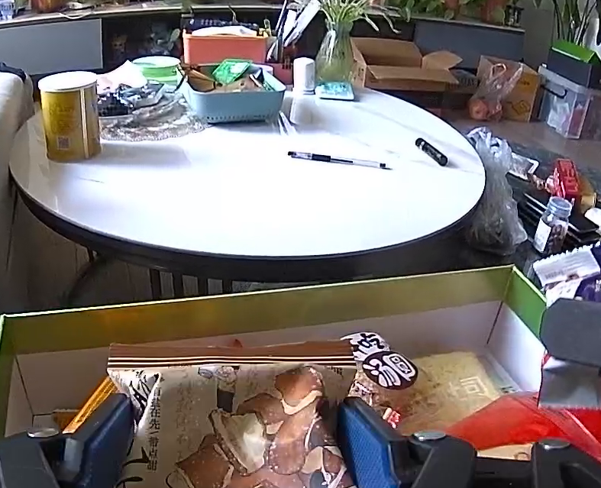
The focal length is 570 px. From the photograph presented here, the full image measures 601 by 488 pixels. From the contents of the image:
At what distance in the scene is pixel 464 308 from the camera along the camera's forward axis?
0.309 m

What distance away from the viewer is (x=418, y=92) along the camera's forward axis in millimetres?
2208

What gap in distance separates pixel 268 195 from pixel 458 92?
189.8 centimetres

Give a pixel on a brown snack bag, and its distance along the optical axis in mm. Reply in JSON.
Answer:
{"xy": [238, 443], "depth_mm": 125}

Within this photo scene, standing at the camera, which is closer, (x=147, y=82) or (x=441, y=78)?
(x=147, y=82)

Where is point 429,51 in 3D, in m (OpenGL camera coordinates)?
(0.595, 0.864, -2.442)

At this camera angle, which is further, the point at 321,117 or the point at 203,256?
the point at 321,117

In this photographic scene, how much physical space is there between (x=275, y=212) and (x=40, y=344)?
1.483 ft

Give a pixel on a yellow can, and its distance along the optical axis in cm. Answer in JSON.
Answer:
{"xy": [69, 116], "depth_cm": 72.6}

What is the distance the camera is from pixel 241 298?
0.858 ft

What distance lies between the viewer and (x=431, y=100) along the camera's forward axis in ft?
7.414

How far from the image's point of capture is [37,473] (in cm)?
7.9

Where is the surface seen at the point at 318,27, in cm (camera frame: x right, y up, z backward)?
(4.5, 45.1, -113.5)

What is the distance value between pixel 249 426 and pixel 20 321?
149 mm

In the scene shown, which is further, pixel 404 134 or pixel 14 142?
pixel 404 134

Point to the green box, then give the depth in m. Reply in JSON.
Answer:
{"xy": [253, 311], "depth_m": 0.266}

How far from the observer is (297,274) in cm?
60.7

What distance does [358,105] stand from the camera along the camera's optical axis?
107.2 centimetres

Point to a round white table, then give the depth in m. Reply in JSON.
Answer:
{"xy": [253, 191], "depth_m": 0.714}

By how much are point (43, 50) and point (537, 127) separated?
2.146m

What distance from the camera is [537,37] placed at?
268.4cm
